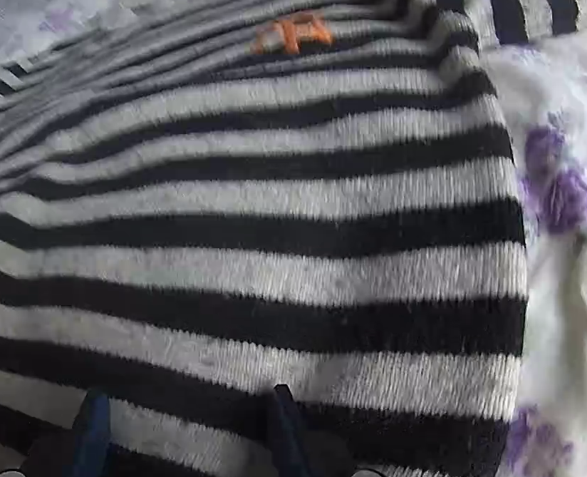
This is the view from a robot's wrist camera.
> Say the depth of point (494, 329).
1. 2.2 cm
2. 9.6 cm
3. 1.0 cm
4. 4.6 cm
2
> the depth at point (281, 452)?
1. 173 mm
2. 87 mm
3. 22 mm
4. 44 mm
2
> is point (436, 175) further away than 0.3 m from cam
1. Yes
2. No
2
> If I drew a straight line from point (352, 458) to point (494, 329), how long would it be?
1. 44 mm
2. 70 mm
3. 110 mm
1
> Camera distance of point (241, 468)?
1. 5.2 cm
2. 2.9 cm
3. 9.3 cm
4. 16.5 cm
3
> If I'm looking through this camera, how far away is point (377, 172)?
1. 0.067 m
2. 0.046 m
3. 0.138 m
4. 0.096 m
3
